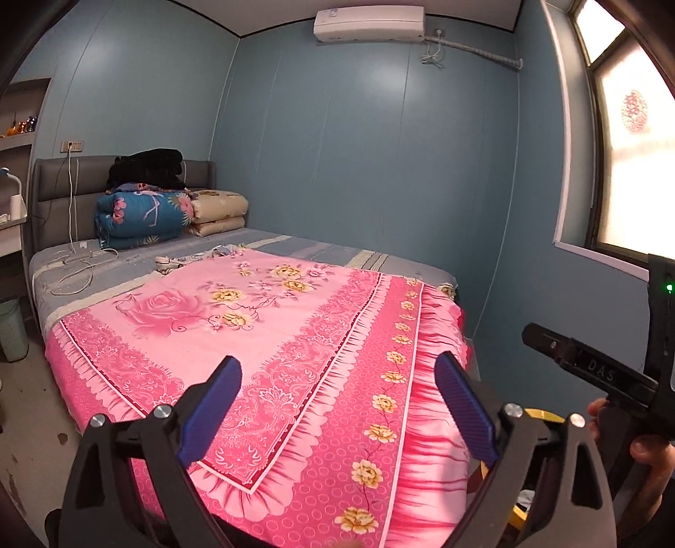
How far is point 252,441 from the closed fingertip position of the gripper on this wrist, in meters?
0.322

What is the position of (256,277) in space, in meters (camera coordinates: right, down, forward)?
(-0.332, -0.041, 1.029)

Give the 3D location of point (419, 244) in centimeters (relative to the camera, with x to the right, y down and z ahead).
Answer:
(57.6, -30.4, 176.4)

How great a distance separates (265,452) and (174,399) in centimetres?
20.2

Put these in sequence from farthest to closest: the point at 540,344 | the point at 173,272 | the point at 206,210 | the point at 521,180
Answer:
1. the point at 206,210
2. the point at 521,180
3. the point at 173,272
4. the point at 540,344

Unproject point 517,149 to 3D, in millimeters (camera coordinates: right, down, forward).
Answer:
(1250, -962, 1300)

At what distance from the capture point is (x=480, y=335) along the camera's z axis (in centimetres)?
159.1

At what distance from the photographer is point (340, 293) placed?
37.64 inches

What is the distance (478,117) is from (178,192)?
2130mm

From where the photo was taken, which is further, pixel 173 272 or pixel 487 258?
pixel 487 258

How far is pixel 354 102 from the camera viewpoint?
1.622 meters

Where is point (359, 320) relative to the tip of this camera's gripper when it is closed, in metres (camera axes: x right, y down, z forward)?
(0.064, 0.065, 0.641)

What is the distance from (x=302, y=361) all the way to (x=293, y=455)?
260 mm

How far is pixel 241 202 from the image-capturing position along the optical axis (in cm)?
201.8

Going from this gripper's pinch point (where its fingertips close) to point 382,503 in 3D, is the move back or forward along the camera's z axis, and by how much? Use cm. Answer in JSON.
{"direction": "forward", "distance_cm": 12.9}

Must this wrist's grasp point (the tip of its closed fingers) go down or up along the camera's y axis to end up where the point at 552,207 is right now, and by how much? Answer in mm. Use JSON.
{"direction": "up", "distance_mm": 390}

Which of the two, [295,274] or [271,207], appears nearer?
[295,274]

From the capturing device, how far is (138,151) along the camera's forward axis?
4.692ft

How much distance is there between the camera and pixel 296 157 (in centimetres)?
191.0

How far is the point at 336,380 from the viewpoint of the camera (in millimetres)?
525

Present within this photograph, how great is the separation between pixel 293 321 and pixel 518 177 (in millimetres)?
1659

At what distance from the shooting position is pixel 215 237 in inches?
67.24

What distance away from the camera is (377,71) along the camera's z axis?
1.480 m

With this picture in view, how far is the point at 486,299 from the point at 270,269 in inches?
58.68

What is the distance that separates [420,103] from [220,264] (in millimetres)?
1707

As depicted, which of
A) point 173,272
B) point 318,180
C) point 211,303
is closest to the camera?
point 211,303

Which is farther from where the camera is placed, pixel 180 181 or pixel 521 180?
pixel 180 181
